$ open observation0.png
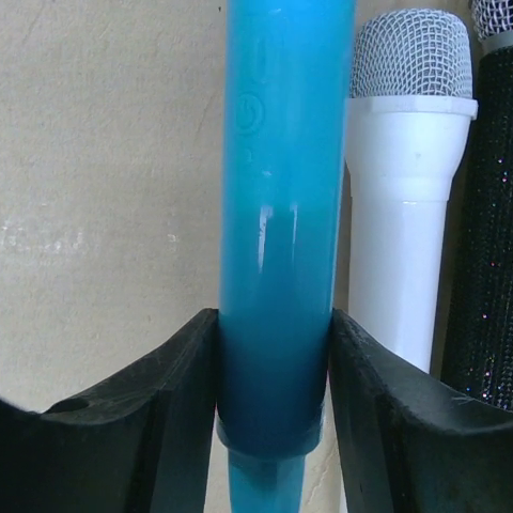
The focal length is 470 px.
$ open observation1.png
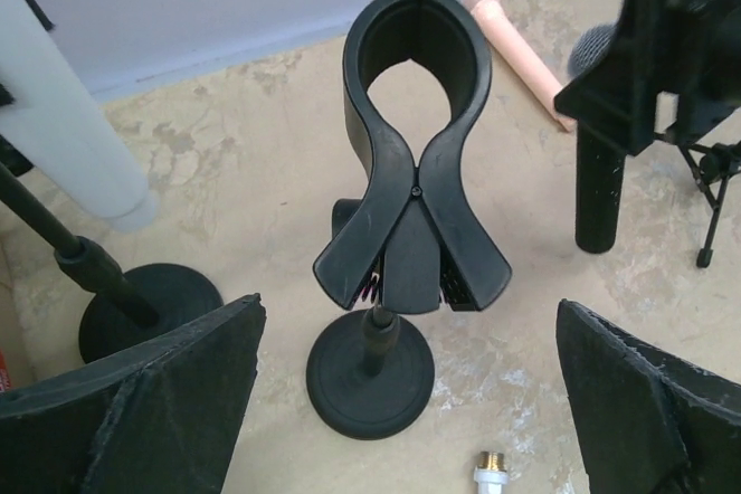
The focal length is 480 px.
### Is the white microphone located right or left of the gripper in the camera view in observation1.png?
left

